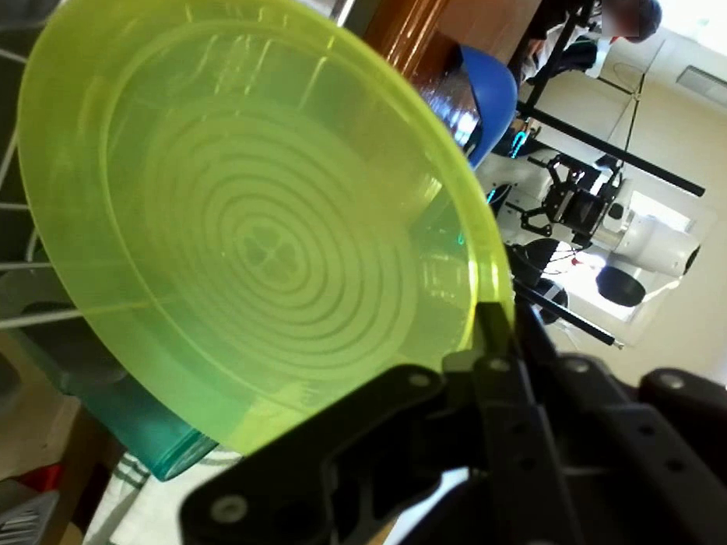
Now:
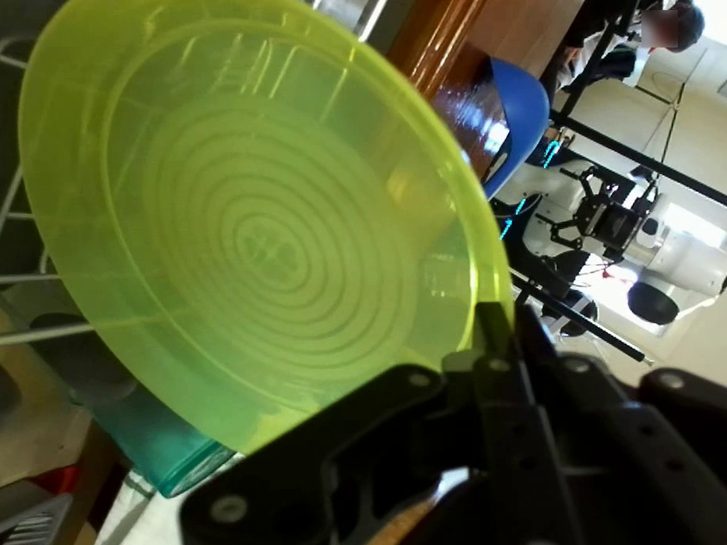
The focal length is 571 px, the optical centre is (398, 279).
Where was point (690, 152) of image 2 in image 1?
[651, 141]
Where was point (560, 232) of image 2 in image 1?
[530, 220]
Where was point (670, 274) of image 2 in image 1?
[636, 257]
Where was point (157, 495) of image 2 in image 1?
[149, 482]
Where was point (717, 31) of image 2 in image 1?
[674, 22]
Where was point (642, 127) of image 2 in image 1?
[605, 117]
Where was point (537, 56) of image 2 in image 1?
[504, 44]
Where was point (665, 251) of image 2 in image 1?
[630, 235]
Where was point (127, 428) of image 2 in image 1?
[119, 413]
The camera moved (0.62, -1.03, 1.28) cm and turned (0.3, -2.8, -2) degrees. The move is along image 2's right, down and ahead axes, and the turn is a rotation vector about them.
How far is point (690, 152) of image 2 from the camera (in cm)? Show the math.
In image 1: (651, 141)
Lens distortion: small
Corrected for the turn = (651, 141) rotated by (-0.3, 2.8, 2) degrees = (690, 151)
Shift in y = 151 - 152 = -1 px, too small to triangulate
Depth by eye: about 382.1 cm
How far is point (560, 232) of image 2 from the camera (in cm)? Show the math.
In image 1: (530, 220)
Lens distortion: small
Corrected for the turn = (530, 220) rotated by (-0.3, 2.8, 2) degrees = (562, 227)
Shift in y = 227 - 232 = -5 px, too small to triangulate
Depth by eye: about 111.5 cm
